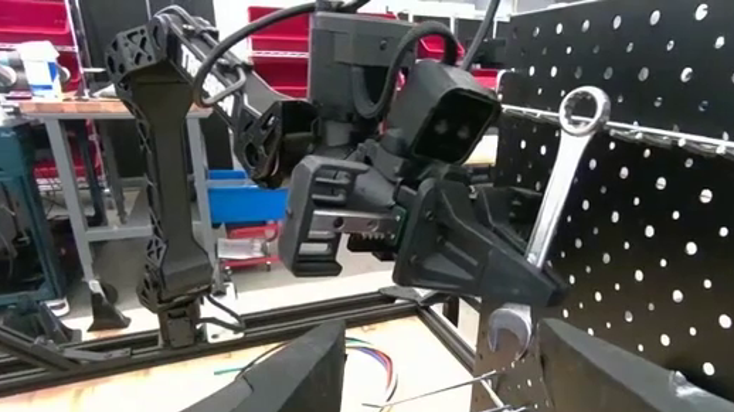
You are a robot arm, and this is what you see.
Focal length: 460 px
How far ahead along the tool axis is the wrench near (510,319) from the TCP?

10.2 cm

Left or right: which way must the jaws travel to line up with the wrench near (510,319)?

Right

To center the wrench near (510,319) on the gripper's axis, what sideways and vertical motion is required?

4.4 cm right, 5.1 cm down

